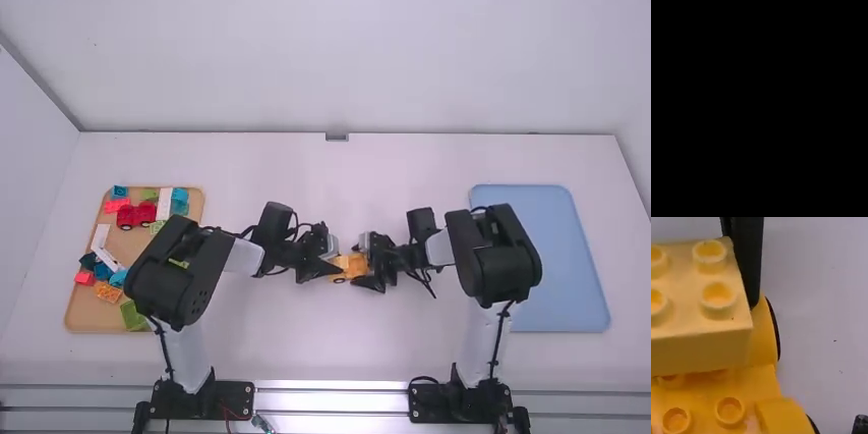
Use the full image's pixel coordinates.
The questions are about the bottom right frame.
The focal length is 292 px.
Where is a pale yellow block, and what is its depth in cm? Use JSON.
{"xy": [686, 297], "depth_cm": 7.6}
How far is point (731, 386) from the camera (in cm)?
9.2
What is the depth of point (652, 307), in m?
0.075
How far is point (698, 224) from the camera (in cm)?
18.3
